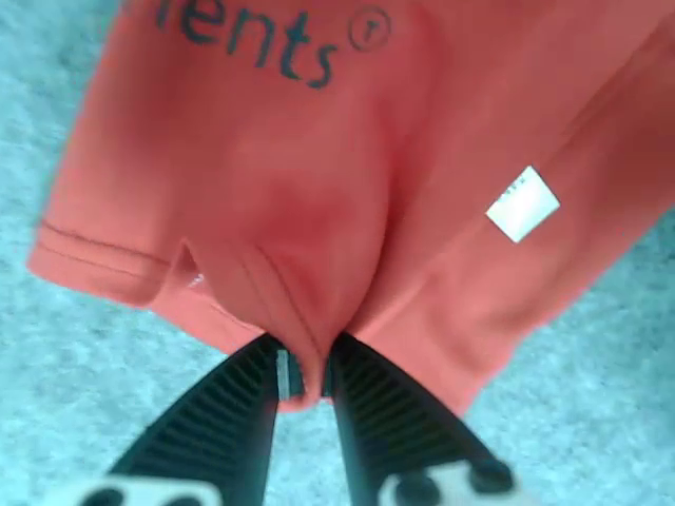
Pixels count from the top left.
Q1. Can you see whether pixel x=66, y=302 or pixel x=320, y=263 is farther from the camera?
A1. Farther: pixel x=66, y=302

Q2. From where the camera is, is pixel x=617, y=490 the more distant one compared to the red shirt at pixel x=286, y=211? Yes or no?
A2. yes

Q3. How far away does pixel x=655, y=416 sit from the point where this was shot? Round it.
A3. Estimated at 19 cm.

Q4. What is the distance between the camera and pixel x=372, y=317? Round it.
A4. About 15 cm.

Q5. Please give distance of pixel x=372, y=317 from the red shirt at pixel x=286, y=211. Round it.
A5. About 4 cm apart.

